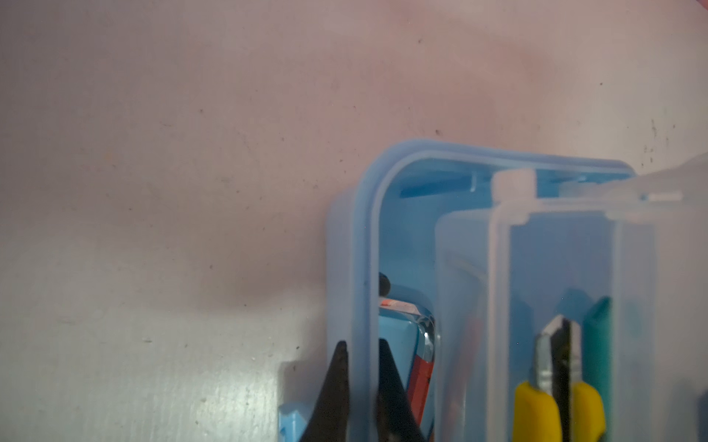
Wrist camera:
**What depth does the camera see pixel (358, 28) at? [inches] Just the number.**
5.7

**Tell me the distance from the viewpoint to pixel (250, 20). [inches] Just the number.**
4.9

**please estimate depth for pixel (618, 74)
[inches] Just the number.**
9.0

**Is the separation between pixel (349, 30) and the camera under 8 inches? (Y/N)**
Y

